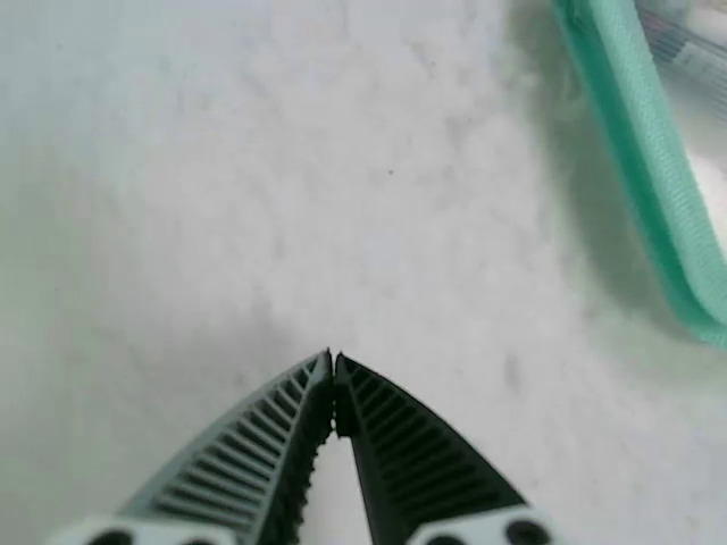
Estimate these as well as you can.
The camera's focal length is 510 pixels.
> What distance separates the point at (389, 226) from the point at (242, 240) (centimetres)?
5.0 cm
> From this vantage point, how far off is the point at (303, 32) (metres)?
0.186 m
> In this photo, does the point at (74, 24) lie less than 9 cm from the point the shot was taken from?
no
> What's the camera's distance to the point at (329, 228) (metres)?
0.174 m
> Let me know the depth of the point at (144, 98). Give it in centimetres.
18.6 cm
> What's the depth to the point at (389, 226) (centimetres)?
17.4 cm
